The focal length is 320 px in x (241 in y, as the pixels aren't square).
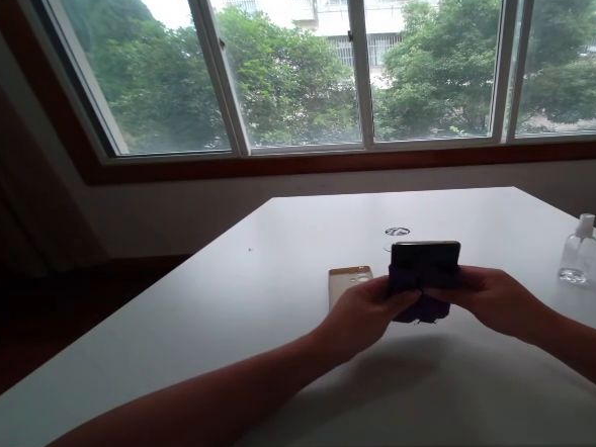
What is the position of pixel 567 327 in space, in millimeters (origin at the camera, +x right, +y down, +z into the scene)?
(255, 134, 252)

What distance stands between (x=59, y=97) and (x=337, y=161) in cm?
145.6

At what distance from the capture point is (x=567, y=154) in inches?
60.97

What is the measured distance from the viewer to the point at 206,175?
2103 mm

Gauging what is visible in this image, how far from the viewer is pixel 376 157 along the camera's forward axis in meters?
1.737

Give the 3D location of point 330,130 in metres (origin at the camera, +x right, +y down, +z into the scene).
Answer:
(0.756, -2.798, 7.175)

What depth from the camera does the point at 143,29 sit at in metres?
5.810

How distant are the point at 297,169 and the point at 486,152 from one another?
1.101 m

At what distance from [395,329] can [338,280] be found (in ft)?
0.607

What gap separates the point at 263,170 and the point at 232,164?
174 mm

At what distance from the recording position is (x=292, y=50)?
24.616 ft

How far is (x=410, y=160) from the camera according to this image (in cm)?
169.6

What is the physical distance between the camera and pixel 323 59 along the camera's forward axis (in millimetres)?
7698

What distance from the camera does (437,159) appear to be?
1.652 meters

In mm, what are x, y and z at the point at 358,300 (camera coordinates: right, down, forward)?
(66, 110, 336)

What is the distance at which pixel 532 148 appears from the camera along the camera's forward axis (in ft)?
4.897
